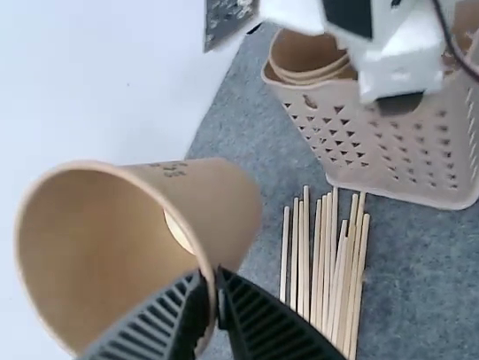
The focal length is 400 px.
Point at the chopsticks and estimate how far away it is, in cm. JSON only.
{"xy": [323, 257], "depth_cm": 35.9}
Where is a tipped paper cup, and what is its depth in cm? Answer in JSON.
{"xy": [98, 249], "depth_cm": 17.9}
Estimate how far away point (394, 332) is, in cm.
31.8
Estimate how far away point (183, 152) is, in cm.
47.1
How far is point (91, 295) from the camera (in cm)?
17.0
